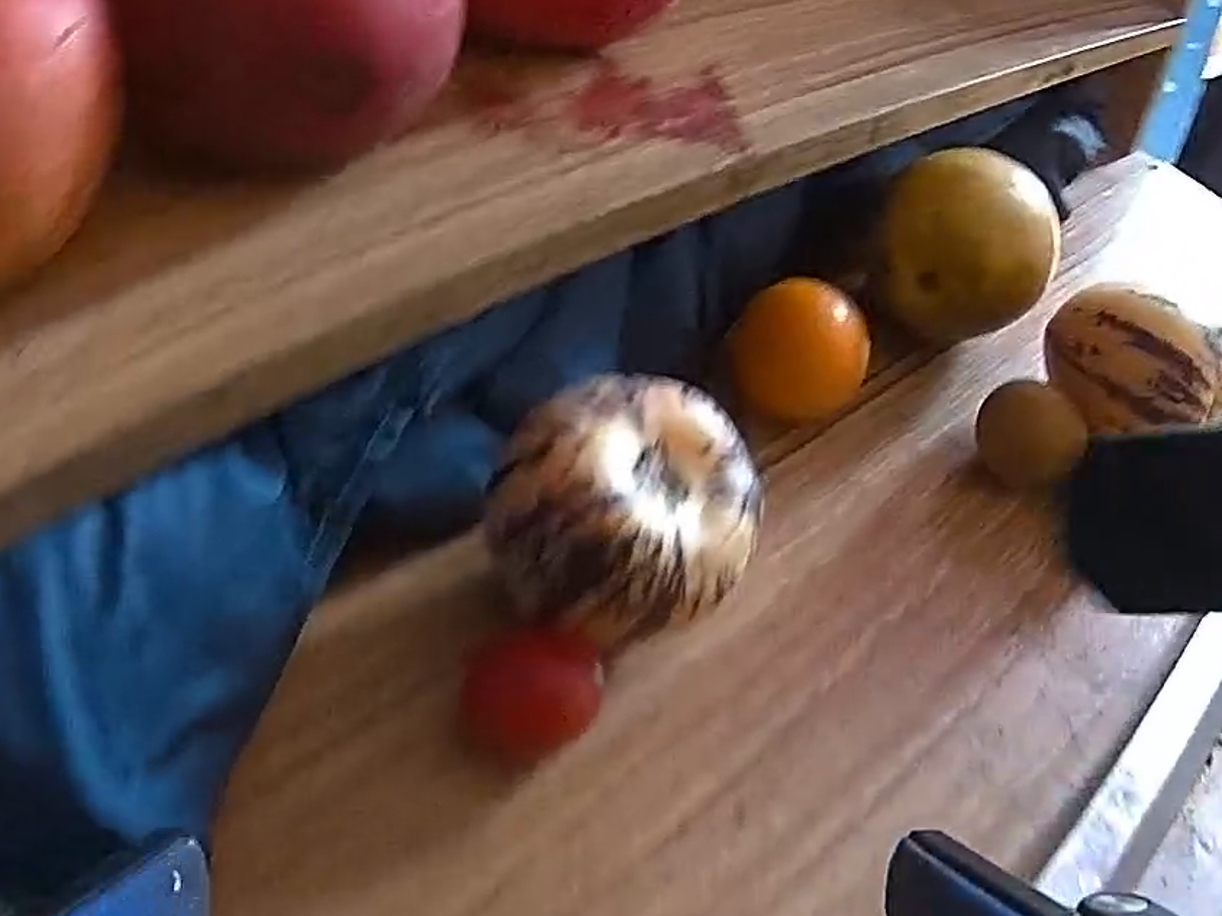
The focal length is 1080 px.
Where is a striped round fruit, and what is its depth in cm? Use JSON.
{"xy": [624, 503], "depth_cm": 18.0}
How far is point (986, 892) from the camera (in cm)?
11.1
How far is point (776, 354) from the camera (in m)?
0.24
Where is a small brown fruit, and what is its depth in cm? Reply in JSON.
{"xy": [1032, 432], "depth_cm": 24.1}
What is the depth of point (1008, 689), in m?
0.22
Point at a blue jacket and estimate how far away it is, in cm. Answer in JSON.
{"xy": [74, 648], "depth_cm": 15.4}
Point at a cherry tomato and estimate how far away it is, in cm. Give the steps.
Location: (529, 687)
Endpoints: (532, 625), (532, 768)
Size in the image = 768 - 625 = 143 px
True size: about 2.7 cm
Depth = focal length * true size / size in the image = 1080 * 2.7 / 143 = 20.4 cm
